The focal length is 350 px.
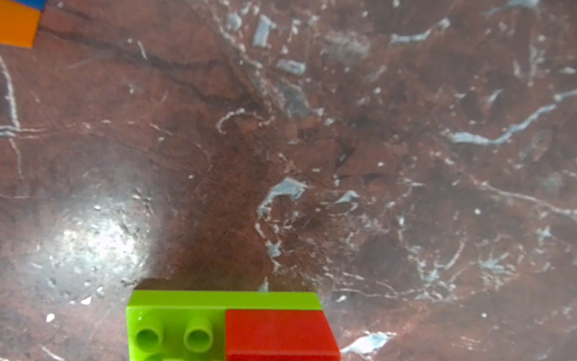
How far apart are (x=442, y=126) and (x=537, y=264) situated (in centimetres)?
5.9

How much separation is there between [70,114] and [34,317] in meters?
0.069

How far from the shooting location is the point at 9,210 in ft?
0.319

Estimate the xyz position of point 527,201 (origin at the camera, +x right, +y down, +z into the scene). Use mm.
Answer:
(74, 7, 128)

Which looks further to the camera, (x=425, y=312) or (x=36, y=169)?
(x=425, y=312)

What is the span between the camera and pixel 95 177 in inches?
3.95

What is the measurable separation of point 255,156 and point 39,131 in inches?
2.55

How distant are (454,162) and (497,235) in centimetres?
3.0

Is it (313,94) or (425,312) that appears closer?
(313,94)

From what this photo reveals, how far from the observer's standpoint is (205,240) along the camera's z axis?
0.112 meters

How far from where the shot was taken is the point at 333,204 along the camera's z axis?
11.7 centimetres

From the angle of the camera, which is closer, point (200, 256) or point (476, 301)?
point (200, 256)

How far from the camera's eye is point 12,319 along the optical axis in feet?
0.347

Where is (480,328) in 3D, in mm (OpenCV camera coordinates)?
(67, 51, 139)

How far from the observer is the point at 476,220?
127 mm

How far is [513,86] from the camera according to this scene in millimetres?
117

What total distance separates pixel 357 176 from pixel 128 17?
7.9 centimetres

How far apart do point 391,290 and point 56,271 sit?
0.115m

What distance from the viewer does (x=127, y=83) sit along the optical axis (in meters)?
0.096

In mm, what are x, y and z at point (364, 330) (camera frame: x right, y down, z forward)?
(26, 51, 131)

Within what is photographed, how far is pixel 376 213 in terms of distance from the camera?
0.120 meters
